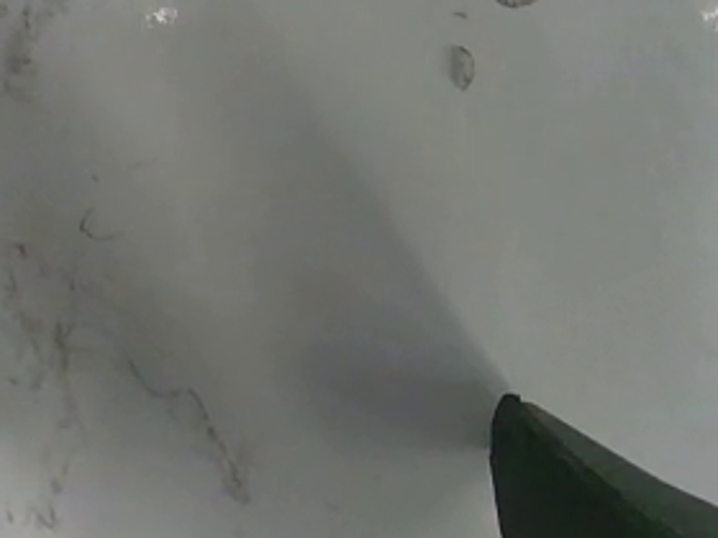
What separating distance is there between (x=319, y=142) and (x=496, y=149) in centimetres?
2.4

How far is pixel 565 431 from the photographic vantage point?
13.4cm

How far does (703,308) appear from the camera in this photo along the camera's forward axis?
0.150 metres

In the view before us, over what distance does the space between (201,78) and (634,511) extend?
0.250 ft

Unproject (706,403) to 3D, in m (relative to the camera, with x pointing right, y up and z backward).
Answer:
(0.051, -0.020, -0.156)

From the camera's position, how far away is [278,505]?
15.7 cm

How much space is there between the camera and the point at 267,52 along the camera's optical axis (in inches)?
5.27

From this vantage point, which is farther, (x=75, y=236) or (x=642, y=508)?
(x=75, y=236)

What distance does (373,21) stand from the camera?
0.439 ft

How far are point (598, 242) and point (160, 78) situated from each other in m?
0.065

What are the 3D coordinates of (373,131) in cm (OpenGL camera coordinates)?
(0.2, 1.9, -13.9)

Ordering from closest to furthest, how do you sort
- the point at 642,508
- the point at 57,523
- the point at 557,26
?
the point at 642,508, the point at 557,26, the point at 57,523

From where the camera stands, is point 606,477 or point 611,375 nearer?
point 606,477

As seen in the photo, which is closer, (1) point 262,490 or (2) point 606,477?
(2) point 606,477

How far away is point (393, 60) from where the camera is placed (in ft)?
0.445

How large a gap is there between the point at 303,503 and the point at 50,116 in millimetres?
71

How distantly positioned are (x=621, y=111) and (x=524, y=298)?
0.095 ft

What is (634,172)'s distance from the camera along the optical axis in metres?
0.143

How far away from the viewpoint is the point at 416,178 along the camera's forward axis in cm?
14.1

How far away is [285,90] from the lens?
13.6cm

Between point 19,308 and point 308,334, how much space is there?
0.043 m

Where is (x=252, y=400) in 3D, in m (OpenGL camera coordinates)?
(-0.016, -0.020, -0.151)

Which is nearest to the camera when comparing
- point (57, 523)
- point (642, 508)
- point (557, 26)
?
point (642, 508)
